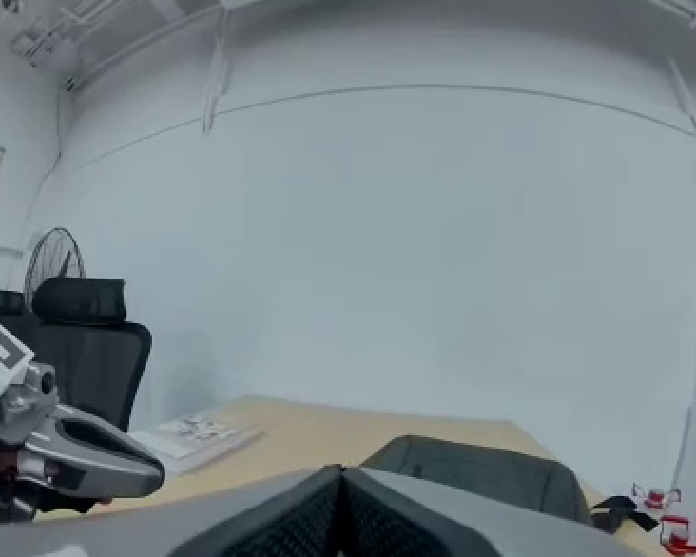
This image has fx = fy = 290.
The vector from the bag near column 476, row 474 to the office chair near column 88, row 346 has a length of 110.0cm.
Between point column 451, row 137 and the office chair near column 88, row 346, the one more in the foreground is the office chair near column 88, row 346.
In camera coordinates, the bag near column 476, row 474 has a depth of 32.6cm.
Looking through the camera, point column 512, row 335 is about 87.6cm away.
The scene depth at point column 293, row 362 is 102.1cm.
The picture puts point column 166, row 333 at a depth of 117.6cm.
Looking through the camera, point column 358, row 137 is about 113.6cm away.
For point column 362, row 352 versus point column 154, row 384, the deeper object is point column 154, row 384.
